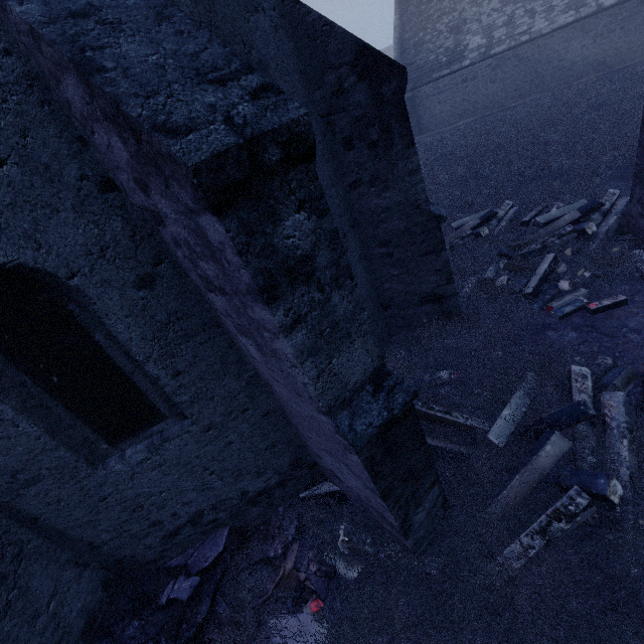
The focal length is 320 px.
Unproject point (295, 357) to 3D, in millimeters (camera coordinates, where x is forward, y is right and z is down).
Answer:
(1942, -161, 215)

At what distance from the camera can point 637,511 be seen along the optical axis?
2756 millimetres

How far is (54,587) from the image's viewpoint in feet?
9.95

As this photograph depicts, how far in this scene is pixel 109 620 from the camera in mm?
3367

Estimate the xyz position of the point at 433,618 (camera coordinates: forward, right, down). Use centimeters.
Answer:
(283, 98, 260)

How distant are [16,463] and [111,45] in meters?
3.23

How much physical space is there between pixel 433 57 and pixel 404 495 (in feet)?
87.1

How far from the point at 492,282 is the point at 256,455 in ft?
16.7

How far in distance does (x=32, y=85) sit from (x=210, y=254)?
1347 mm

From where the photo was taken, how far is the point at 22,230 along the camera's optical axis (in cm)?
206

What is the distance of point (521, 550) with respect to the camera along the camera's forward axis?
2867 mm

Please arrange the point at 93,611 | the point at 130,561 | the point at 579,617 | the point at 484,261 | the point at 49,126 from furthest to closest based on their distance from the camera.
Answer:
the point at 484,261
the point at 130,561
the point at 93,611
the point at 579,617
the point at 49,126

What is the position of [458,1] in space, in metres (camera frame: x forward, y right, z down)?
(20.36, 8.62, -20.26)

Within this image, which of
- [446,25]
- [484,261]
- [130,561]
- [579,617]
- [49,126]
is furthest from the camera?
[446,25]

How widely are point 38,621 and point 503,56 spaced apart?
27.7 m

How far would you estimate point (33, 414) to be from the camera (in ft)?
8.86

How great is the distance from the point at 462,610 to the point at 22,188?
4489 millimetres

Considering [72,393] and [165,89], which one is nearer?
[165,89]

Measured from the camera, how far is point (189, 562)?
12.1 feet

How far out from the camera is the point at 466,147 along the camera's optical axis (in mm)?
13617

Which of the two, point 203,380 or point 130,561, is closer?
point 203,380

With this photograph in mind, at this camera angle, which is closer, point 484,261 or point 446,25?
point 484,261

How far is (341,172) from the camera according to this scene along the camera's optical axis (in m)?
4.36
